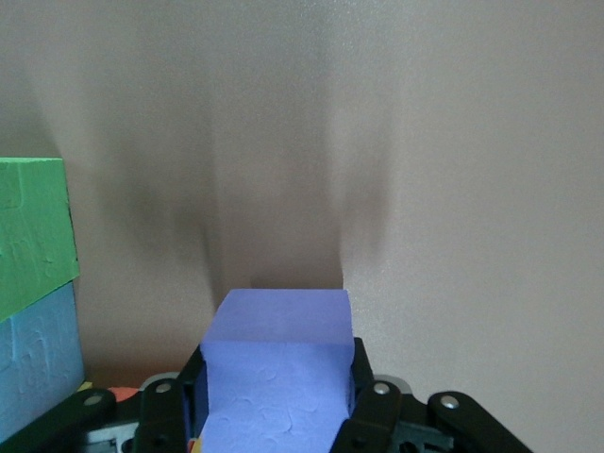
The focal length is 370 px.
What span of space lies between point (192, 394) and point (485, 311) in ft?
0.51

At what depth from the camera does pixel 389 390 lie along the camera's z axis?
113 millimetres

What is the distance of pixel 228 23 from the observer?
0.542 feet

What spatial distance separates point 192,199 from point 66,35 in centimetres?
9.2

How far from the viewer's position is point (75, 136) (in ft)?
0.58

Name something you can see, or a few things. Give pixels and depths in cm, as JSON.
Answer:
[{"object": "green block", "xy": [32, 232], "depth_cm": 16.0}, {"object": "purple block", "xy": [276, 373], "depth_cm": 13.0}]

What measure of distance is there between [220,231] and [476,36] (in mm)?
153

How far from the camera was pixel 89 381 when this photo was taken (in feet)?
0.68

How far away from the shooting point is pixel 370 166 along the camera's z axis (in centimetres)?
18.0

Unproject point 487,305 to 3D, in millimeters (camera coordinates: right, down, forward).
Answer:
(98, 40, 196)

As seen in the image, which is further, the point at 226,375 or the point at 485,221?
the point at 485,221

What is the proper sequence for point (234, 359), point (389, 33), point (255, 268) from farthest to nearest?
point (255, 268) → point (389, 33) → point (234, 359)

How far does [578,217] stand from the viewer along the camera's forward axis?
0.19 m

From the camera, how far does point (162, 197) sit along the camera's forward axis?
18.3cm

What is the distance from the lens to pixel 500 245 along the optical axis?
0.620 feet

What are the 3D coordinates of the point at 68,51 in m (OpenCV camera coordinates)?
(-0.109, -0.083, 0.168)

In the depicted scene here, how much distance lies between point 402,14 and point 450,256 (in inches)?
4.66

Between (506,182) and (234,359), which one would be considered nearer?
(234,359)
